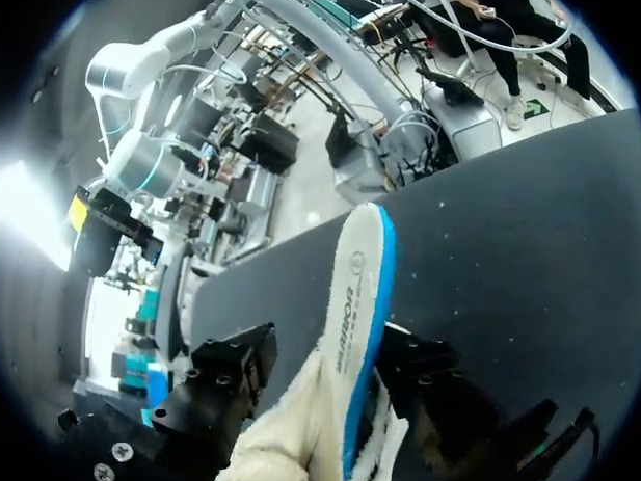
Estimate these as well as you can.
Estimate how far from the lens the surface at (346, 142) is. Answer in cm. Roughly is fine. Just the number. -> 99
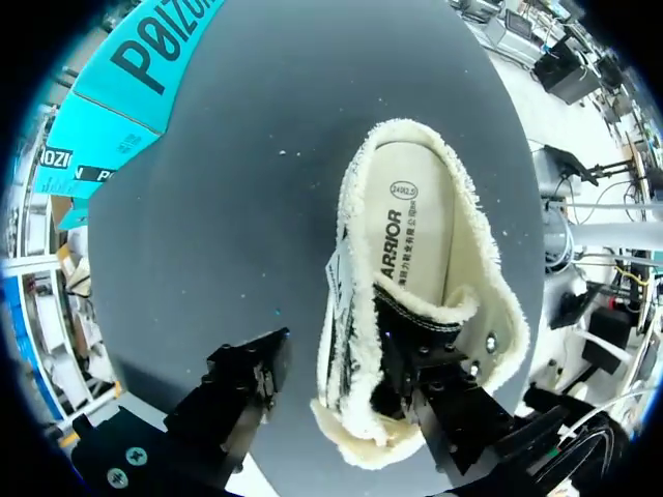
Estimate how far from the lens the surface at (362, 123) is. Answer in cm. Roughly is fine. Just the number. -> 16
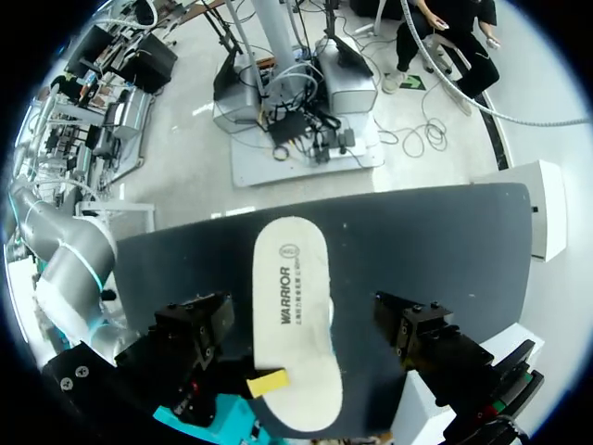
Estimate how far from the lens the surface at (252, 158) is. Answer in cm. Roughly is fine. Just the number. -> 99
